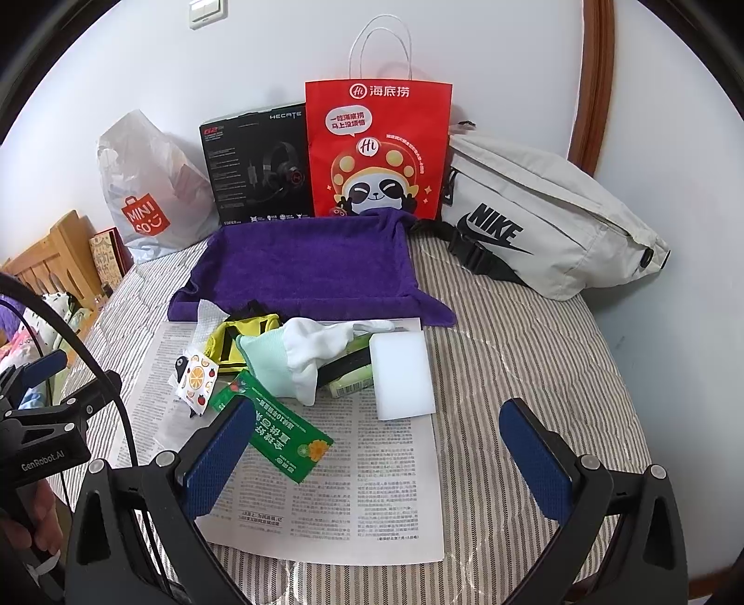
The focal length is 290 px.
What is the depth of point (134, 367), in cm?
29.5
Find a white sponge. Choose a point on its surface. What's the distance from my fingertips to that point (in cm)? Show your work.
Where the fingertips would meet: at (380, 394), depth ≈ 12.9 cm
White sponge: at (402, 375), depth ≈ 25.8 cm
Ahead = object depth − fingertip depth = 25.8 − 12.9 = 12.9 cm
Right of the fingertips ≈ 2.2 cm
Down from the fingertips ≈ 1.8 cm
Straight-line distance = √(ahead² + right² + down²) = √(12.9² + 2.2² + 1.8²) = 13.2 cm
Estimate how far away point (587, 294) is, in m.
0.453
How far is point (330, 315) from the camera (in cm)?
34.5
